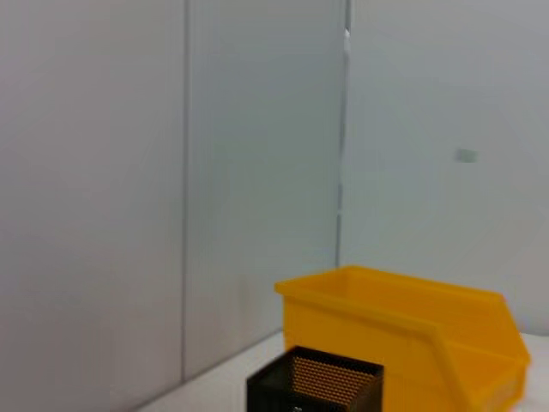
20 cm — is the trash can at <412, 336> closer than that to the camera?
no
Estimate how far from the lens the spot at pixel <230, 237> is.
63.5 cm
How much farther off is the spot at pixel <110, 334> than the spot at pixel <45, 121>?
7.6 cm
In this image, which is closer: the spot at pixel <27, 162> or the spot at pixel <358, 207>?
the spot at pixel <27, 162>
